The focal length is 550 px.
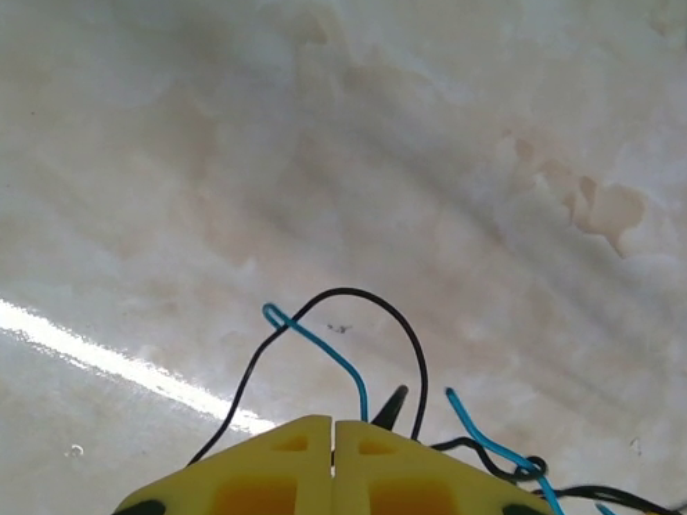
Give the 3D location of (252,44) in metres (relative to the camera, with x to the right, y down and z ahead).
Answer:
(-0.030, -0.070, 0.177)

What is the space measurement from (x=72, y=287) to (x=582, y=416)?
232 mm

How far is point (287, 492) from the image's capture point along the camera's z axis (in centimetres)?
7.2

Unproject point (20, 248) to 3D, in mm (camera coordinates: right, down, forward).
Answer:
(-104, -3, 172)

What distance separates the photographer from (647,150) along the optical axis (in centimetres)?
23.6

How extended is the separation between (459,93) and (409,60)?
2.4 centimetres

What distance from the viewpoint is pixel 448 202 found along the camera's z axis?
21.4cm

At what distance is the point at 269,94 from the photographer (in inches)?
7.19

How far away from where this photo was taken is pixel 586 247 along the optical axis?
23.9cm

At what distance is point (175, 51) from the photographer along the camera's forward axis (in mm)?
171

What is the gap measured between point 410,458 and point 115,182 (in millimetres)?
140

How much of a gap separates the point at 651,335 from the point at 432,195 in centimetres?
14.0

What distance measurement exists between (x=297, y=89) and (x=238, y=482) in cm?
14.3

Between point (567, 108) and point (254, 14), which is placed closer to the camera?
point (254, 14)

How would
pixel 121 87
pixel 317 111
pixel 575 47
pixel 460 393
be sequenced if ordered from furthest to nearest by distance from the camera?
1. pixel 460 393
2. pixel 575 47
3. pixel 317 111
4. pixel 121 87

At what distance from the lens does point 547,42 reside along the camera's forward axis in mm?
208

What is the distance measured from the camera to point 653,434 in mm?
283

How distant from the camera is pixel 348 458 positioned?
7.6 cm

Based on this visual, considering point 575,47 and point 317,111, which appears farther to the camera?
point 575,47

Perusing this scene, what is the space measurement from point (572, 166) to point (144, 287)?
0.574ft

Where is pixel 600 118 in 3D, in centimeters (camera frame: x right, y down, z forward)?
(10.5, -5.7, 22.4)

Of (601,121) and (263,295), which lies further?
(601,121)

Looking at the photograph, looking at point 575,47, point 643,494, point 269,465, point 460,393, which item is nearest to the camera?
point 269,465
